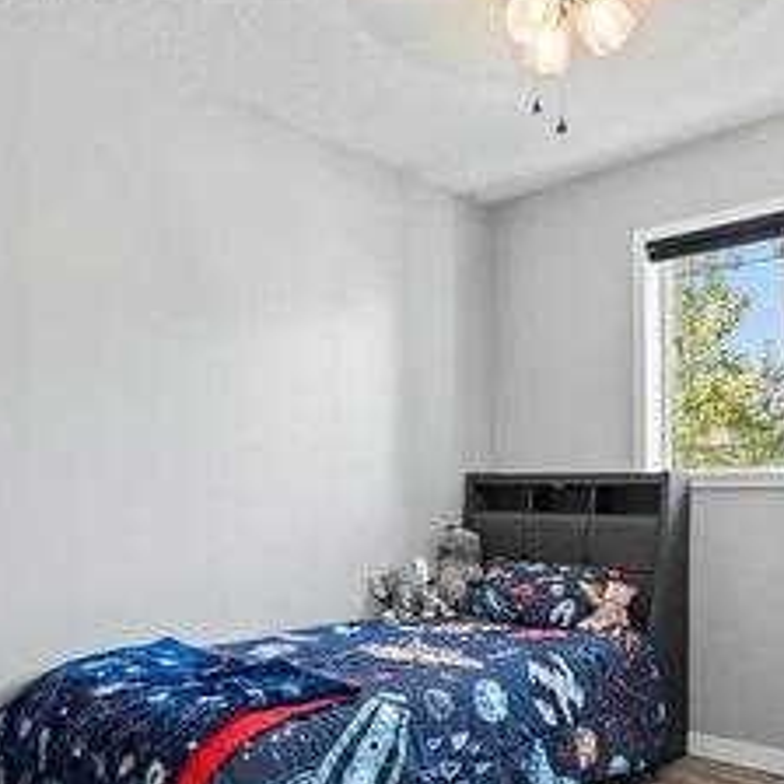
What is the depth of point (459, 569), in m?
3.629
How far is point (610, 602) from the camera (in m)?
3.160
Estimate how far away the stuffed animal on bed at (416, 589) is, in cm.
342.2
